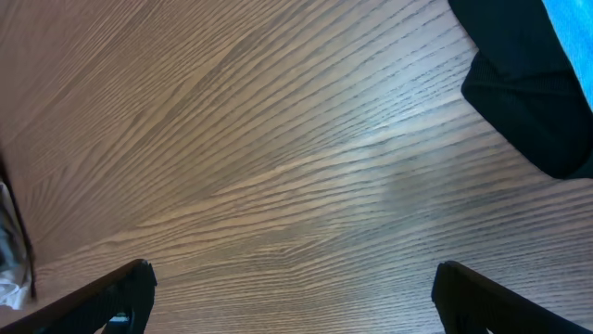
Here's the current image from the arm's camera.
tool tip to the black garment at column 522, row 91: 17.8 cm
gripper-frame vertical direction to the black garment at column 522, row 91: up
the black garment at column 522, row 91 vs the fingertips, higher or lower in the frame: higher
